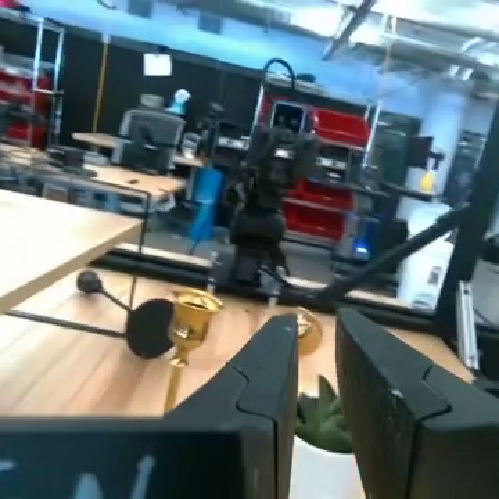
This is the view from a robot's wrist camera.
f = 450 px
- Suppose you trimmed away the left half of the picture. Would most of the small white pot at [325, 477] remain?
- Yes.
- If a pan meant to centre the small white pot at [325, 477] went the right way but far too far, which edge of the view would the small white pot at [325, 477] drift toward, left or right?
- Left.
